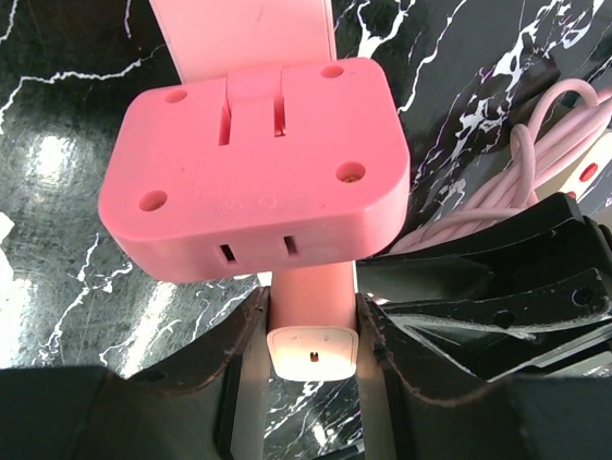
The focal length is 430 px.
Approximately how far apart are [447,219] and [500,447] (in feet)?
0.785

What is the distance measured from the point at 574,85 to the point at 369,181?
0.233 meters

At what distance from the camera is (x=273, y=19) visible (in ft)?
0.377

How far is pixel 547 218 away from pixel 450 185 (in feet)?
0.266

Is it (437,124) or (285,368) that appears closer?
(285,368)

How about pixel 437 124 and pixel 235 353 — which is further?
pixel 437 124

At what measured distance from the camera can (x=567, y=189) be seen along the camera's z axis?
0.306 meters

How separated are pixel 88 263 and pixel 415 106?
16.5cm

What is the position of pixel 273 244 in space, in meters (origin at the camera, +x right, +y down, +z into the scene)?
(-0.007, 0.003, 0.093)

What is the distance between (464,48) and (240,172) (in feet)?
0.520

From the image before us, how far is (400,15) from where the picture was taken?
0.566ft

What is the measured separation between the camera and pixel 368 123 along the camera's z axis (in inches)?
3.92

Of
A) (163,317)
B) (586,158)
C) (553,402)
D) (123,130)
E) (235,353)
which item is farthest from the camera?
(586,158)

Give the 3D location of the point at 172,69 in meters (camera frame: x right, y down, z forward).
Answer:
(-0.043, -0.052, 0.141)

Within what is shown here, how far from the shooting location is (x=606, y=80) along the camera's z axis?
291 millimetres

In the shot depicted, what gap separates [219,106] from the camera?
0.361 feet

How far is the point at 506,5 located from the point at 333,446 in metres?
0.517

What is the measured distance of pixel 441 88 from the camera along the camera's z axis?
8.36 inches

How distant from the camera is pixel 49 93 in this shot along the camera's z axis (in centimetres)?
12.8

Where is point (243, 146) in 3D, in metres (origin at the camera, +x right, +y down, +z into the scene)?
(-0.015, -0.019, 0.100)

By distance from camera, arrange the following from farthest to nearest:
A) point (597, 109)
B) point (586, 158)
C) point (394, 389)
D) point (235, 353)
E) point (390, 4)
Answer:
point (586, 158) → point (597, 109) → point (390, 4) → point (235, 353) → point (394, 389)

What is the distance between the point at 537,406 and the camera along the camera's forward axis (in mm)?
32

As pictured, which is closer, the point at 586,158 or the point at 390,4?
the point at 390,4
